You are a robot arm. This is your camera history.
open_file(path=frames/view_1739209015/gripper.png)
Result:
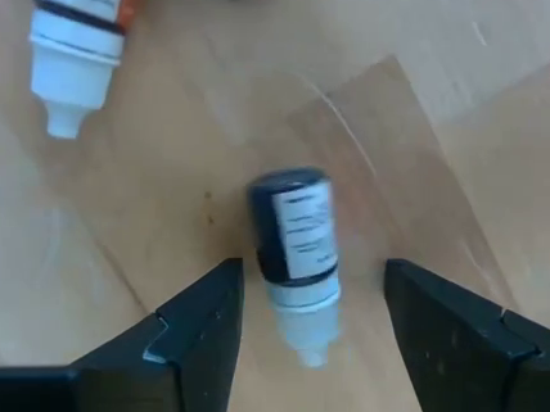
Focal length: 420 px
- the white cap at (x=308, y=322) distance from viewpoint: 3.9 inches
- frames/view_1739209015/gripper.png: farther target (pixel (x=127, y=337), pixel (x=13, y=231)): pixel (x=13, y=231)
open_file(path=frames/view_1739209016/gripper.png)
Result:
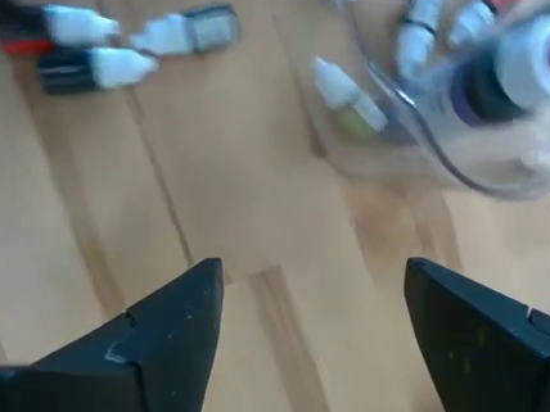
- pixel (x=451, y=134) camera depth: 7.1 inches
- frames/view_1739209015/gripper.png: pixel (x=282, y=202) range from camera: 3.5 inches
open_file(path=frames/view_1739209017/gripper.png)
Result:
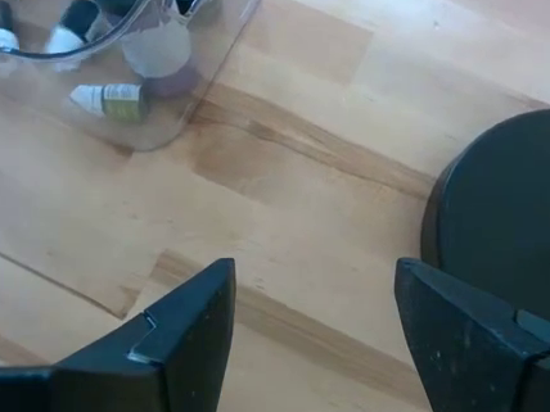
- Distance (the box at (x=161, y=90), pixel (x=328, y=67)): 4.0 inches
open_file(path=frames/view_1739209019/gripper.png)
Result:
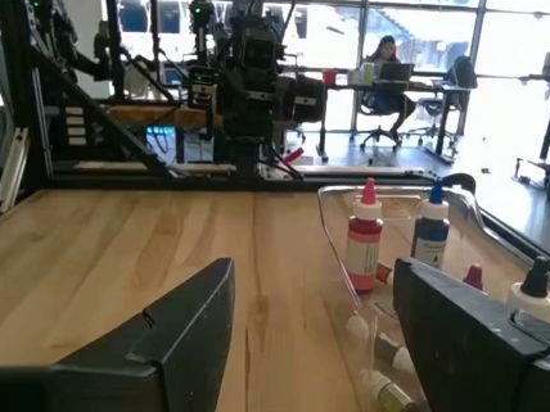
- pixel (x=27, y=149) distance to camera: 28.1 inches
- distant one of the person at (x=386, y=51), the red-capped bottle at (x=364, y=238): the person
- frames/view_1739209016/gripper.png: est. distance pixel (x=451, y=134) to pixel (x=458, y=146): 0.9 inches
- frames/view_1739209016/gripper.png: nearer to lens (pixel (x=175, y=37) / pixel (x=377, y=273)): pixel (x=175, y=37)
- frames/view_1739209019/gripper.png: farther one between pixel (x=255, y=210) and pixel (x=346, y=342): pixel (x=255, y=210)
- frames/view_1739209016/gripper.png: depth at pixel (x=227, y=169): 8.3 inches
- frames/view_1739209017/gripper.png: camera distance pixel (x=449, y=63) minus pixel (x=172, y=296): 6.9 inches
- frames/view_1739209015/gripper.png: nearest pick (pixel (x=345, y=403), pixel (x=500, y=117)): pixel (x=500, y=117)
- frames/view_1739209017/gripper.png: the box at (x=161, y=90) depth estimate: 9.4 inches
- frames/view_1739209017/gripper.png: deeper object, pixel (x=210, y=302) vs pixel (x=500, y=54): pixel (x=500, y=54)
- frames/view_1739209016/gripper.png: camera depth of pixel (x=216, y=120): 8.3 inches
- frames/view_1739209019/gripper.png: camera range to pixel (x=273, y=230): 23.7 inches
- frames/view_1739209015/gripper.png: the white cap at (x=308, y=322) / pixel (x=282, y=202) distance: 1.2 inches
